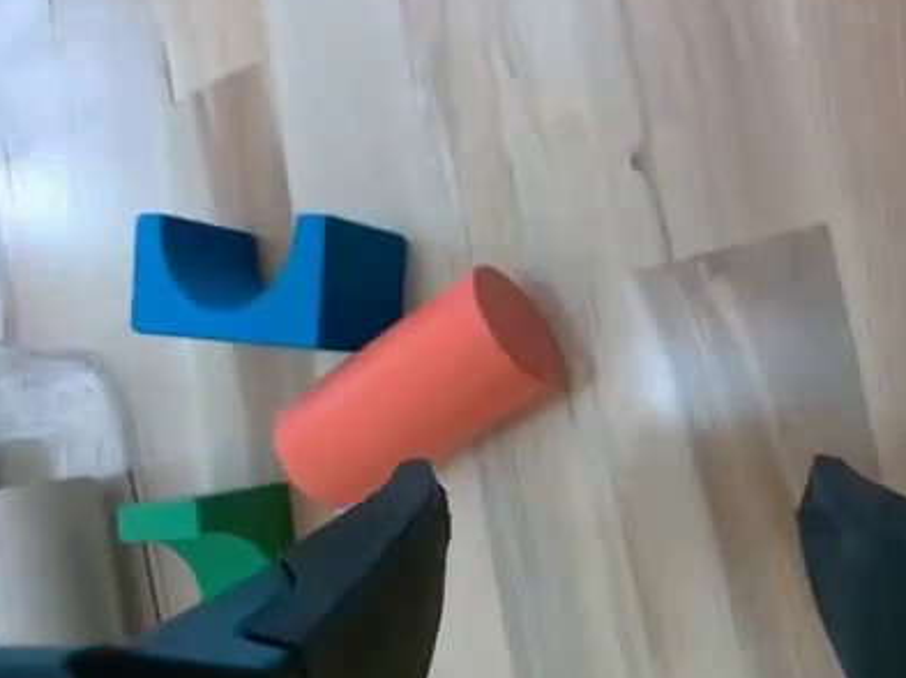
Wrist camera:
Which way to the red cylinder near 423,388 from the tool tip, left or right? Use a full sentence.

In the photo, the red cylinder near 423,388 is found to the left of the gripper.

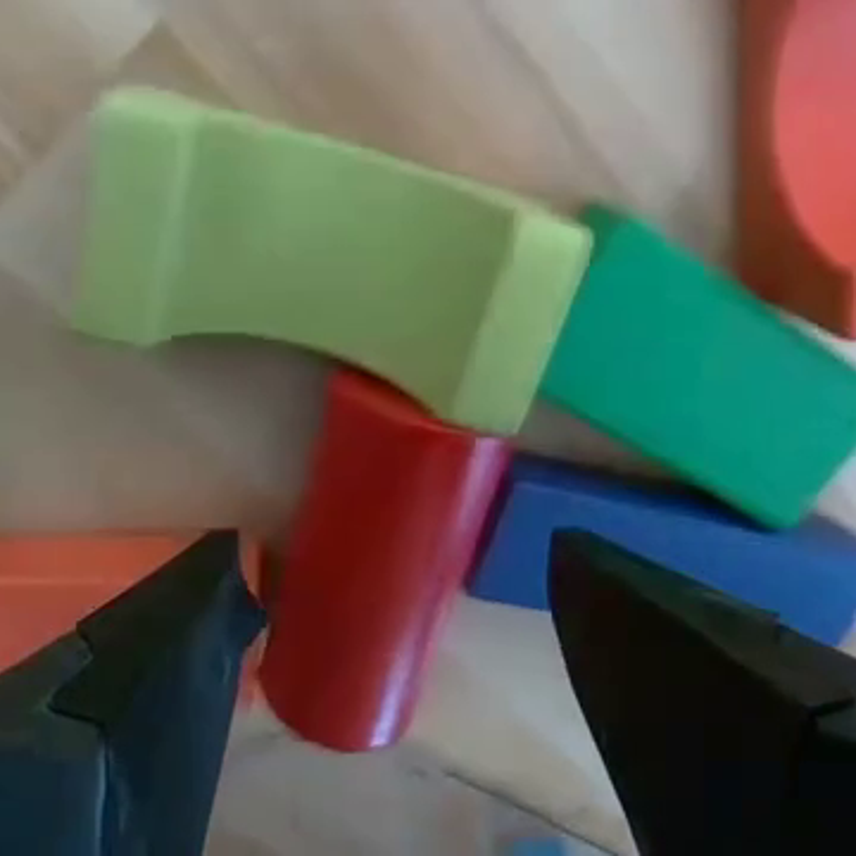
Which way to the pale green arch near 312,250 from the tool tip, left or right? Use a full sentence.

In the photo, the pale green arch near 312,250 is found to the left of the gripper.

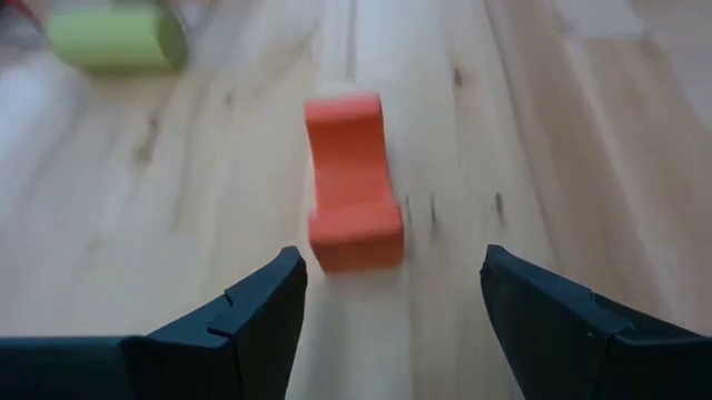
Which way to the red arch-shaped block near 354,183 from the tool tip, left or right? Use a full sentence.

In the photo, the red arch-shaped block near 354,183 is found to the left of the gripper.

